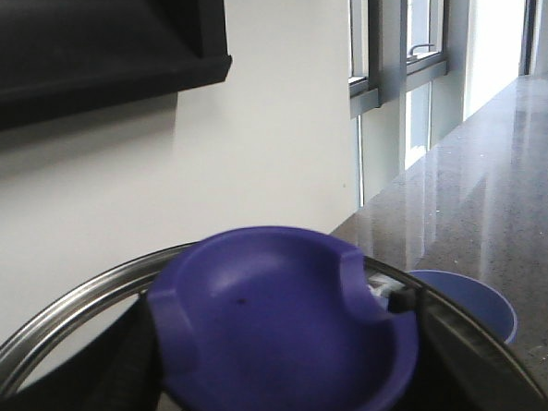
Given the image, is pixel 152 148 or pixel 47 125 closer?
pixel 47 125

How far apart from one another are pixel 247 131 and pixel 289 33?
0.465 feet

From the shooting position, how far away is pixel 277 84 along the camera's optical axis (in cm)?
56.8

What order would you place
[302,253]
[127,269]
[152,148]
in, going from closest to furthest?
[302,253] < [127,269] < [152,148]

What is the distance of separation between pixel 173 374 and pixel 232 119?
44.4cm

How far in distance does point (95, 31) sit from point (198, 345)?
30.4cm

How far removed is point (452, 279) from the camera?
1.733 feet

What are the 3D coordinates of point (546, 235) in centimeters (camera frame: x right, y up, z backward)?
(41.7, -4.5, -69.8)

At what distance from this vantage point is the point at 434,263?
0.658 m

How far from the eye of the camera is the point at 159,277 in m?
0.107

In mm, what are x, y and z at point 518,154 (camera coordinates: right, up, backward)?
(548, 114, -1015)

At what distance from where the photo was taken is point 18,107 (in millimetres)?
280

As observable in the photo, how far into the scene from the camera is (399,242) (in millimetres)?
721

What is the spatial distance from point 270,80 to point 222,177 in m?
0.139

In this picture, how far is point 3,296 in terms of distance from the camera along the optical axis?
34.8 centimetres

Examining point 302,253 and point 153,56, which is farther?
point 153,56

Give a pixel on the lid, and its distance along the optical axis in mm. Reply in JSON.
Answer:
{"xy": [69, 311], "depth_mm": 162}

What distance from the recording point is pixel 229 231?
0.121 metres
